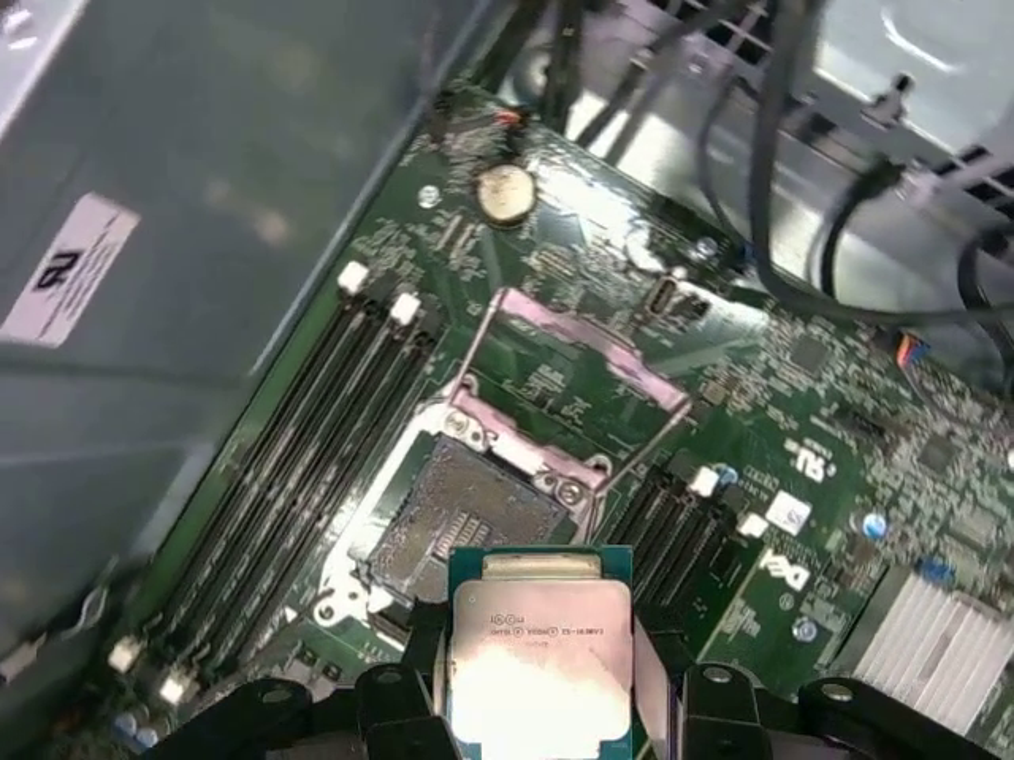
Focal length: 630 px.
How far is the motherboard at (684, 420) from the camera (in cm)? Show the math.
Physical size ≈ 27.5 cm
Opposite edges: (241, 416), (1003, 424)
Apparent size = √((1003 - 241)² + (424 - 416)²) = 762 px
Depth = focal length × physical size / apparent size = 630 × 27.5 / 762 = 22.7 cm
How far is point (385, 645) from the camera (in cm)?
22.0
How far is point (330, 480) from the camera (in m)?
0.224
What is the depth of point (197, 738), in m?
0.091
